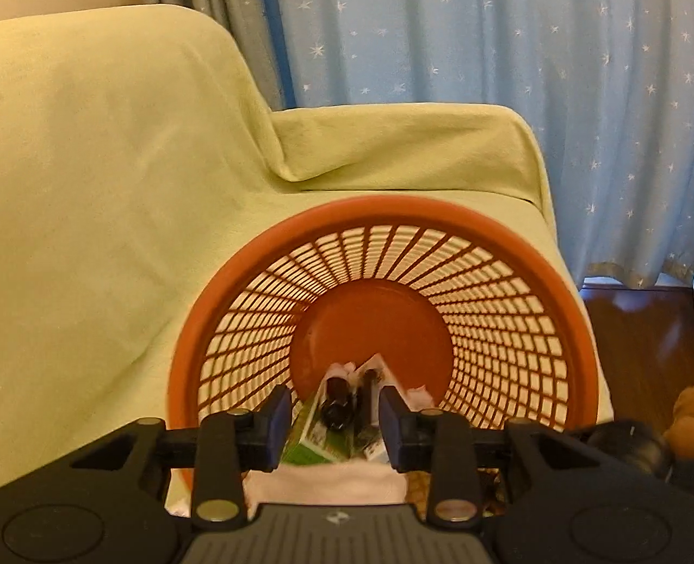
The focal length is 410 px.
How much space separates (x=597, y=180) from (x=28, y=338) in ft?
3.479

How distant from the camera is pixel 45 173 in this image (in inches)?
12.62

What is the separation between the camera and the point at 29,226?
30.2cm

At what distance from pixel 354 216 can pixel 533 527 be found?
0.488 ft

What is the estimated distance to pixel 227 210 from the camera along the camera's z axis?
2.281 feet

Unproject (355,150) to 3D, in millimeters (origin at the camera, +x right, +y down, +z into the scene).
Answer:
(17, -266, 793)

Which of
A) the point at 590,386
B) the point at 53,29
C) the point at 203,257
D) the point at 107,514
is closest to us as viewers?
the point at 107,514

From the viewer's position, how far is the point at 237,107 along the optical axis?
0.706 meters

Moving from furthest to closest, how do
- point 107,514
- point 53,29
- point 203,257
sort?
point 203,257 → point 53,29 → point 107,514

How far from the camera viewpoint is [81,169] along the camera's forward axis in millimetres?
369

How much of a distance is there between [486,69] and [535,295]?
81.7 cm

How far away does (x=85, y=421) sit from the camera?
0.366 m

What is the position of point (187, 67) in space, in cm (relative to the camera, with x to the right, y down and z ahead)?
(-25.8, -35.1, 56.0)

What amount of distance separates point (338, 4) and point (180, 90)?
0.427m

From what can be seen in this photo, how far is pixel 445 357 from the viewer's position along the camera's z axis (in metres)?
0.310

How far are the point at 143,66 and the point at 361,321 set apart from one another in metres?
0.478

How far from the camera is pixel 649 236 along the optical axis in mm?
897

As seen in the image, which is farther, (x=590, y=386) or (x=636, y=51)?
(x=636, y=51)

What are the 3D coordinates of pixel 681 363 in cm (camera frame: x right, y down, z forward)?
(97.2, 22.6, 86.1)

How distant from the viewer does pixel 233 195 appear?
0.724 metres

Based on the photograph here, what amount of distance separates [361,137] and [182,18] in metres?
0.422

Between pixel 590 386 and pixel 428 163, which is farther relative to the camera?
pixel 428 163

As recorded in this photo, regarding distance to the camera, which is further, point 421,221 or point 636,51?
point 636,51
